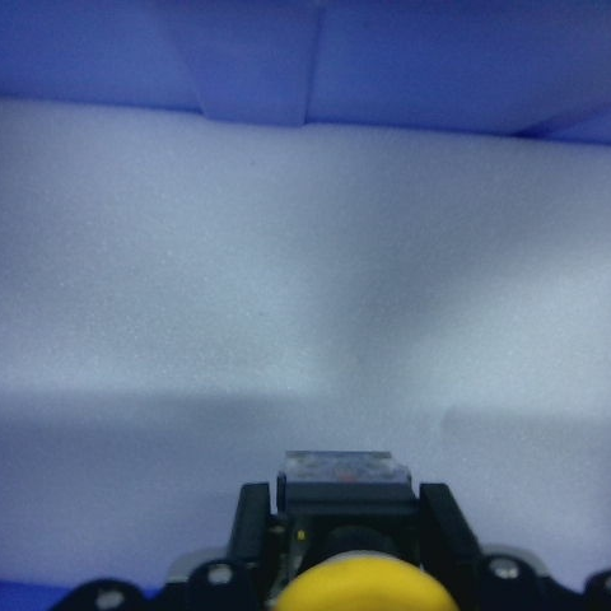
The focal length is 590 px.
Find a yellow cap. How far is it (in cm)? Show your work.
Position in the image: (362, 582)
Edge pixels: (290, 583), (439, 583)
Size in pixels = 439 - 290 = 149 px
Real size ≈ 3.0 cm
Distance = focal length · real size / size in pixels = 590 · 3.0 / 149 = 11.9 cm
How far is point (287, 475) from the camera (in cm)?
15.9
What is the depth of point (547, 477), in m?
0.249
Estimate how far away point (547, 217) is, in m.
0.236
